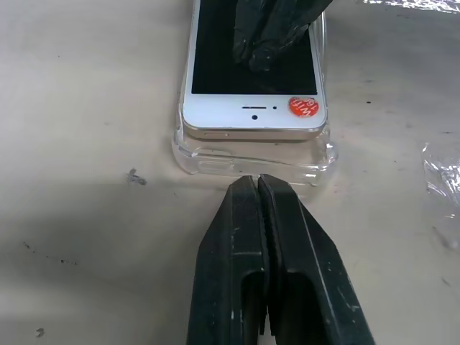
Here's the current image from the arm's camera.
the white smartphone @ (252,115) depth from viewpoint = 10.9 centimetres
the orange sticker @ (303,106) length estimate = 1.1 centimetres
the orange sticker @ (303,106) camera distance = 11.0 centimetres
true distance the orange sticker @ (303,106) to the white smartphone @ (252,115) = 2.0 centimetres
